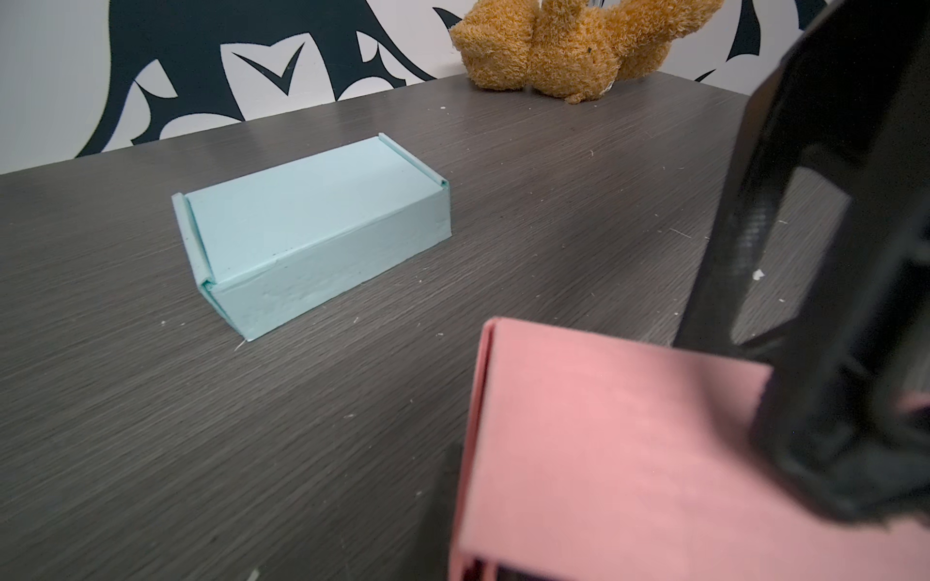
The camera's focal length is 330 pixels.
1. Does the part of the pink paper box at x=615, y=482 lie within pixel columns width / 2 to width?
yes
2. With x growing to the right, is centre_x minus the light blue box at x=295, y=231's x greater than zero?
yes
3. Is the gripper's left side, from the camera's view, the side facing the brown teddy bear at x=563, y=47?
no
